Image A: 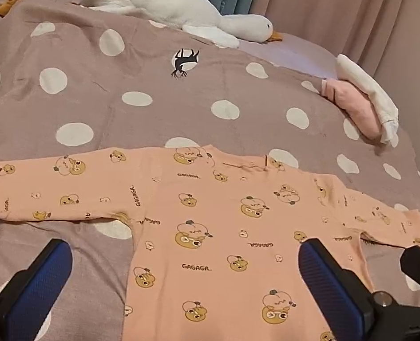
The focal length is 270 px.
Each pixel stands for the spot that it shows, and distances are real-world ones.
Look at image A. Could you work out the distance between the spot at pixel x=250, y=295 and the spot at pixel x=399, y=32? 70.4 inches
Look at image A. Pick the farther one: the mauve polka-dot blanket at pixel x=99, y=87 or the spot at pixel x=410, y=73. the spot at pixel x=410, y=73
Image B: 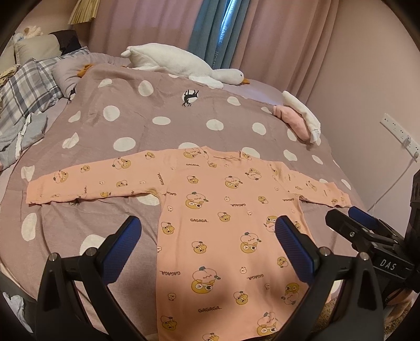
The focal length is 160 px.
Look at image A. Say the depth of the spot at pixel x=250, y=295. 11.4 inches
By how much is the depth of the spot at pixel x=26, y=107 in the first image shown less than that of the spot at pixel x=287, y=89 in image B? 36.3 inches
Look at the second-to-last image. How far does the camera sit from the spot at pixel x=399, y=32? 48.5 inches
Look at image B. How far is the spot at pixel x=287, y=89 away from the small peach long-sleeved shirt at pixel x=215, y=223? 63.3 inches
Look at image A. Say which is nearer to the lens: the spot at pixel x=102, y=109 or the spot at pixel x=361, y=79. the spot at pixel x=102, y=109
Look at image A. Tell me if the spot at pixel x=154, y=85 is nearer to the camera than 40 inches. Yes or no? yes
